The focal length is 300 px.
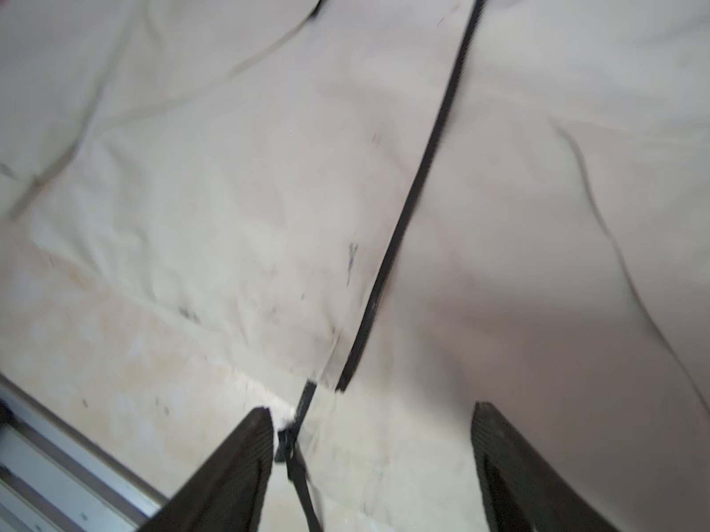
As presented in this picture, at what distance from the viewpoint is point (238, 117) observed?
0.243 meters

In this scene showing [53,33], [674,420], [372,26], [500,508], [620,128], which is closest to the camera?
[500,508]

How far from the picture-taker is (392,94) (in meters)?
0.223

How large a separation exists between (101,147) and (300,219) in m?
0.193

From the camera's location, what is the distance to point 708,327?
0.174 meters

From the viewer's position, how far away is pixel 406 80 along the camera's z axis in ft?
0.734

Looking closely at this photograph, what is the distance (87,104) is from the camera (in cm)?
27.4

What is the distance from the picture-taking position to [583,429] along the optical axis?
174 millimetres

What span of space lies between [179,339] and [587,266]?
0.285 m

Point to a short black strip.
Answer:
[296, 469]

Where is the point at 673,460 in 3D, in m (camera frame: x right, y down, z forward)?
(0.186, 0.106, 0.167)

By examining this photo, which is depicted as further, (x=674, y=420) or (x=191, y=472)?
(x=191, y=472)

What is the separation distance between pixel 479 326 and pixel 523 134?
0.427ft

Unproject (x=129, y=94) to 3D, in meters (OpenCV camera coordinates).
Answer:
(-0.195, -0.139, 0.266)

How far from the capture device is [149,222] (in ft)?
0.796

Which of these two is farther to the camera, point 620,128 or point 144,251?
point 144,251

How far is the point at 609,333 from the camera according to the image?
181 mm

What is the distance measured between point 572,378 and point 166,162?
32.8 centimetres
